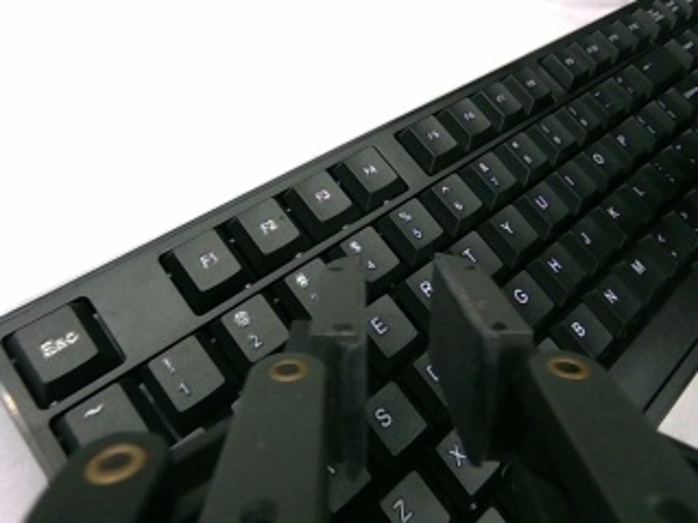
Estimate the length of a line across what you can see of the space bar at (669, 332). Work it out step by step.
Actual span ~ 1.6 cm
Endpoints: (653, 320), (690, 348)
Span in the image = sqrt((690 - 653)**2 + (348 - 320)**2) = 46 px
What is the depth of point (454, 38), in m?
0.23
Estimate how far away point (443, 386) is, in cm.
10.2
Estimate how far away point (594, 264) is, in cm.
15.6
